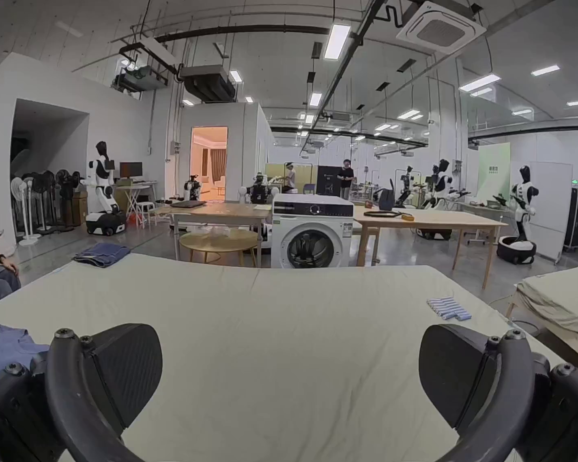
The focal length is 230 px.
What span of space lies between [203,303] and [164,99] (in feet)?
21.80

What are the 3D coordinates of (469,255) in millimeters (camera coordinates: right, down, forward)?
(2968, 456, 3054)

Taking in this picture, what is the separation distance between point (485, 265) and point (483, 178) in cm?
262.4

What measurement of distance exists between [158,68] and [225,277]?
255.41 inches

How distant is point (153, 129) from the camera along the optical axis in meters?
5.32

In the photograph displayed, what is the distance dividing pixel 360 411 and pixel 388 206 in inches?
80.78

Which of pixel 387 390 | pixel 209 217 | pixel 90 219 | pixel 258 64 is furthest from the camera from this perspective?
pixel 258 64

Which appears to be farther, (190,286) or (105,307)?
(190,286)

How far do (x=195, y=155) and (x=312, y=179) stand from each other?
4.08 metres

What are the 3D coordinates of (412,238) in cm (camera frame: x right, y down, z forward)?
(252.0, 18.6, 428.2)

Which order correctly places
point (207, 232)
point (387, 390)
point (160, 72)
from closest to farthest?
1. point (387, 390)
2. point (207, 232)
3. point (160, 72)

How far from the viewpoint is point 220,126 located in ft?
20.01

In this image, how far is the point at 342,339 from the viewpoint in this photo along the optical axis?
2.117 ft

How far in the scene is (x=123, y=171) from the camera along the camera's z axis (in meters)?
4.40

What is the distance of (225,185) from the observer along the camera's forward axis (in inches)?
257.04

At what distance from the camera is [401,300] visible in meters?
0.85

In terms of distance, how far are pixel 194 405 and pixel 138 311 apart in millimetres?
432

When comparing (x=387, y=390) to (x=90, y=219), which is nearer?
(x=387, y=390)

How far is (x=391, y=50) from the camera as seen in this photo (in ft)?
16.98

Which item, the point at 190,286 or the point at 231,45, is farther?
the point at 231,45

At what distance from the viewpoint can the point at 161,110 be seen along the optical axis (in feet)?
17.06

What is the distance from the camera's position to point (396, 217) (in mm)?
1801

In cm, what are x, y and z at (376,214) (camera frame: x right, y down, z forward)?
(72.6, -12.7, 182.9)
